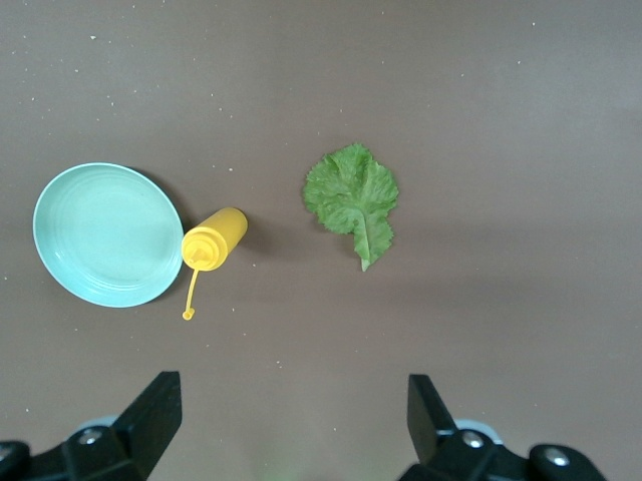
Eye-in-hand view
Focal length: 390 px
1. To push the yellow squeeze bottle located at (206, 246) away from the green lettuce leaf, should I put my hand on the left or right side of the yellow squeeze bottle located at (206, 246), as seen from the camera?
right
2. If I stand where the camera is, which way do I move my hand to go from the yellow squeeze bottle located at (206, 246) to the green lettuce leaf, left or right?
right
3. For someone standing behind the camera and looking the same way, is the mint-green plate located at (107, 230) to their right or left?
left
